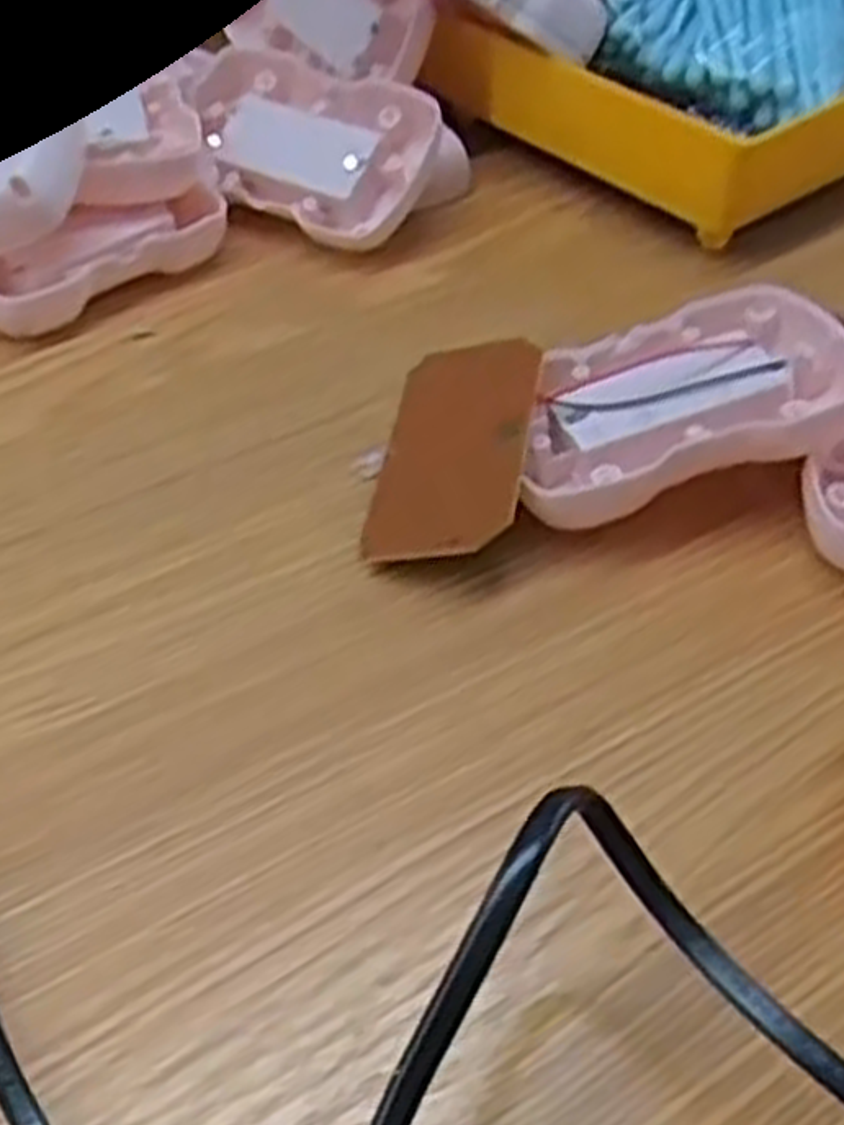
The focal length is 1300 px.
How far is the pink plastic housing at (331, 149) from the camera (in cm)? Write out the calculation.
Edge pixels: (188, 100), (431, 165)
Physical size ≈ 8.2 cm
Size in pixels = √((431 − 188)² + (165 − 100)²) = 252 px
Distance = focal length × physical size ÷ size in pixels = 1300 × 8.2 ÷ 252 = 42.3 cm
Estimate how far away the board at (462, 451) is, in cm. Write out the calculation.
Edge pixels: (472, 345), (431, 559)
Physical size ≈ 5.4 cm
Size in pixels = √((472 − 431)² + (559 − 345)²) = 218 px
Distance = focal length × physical size ÷ size in pixels = 1300 × 5.4 ÷ 218 = 32.2 cm
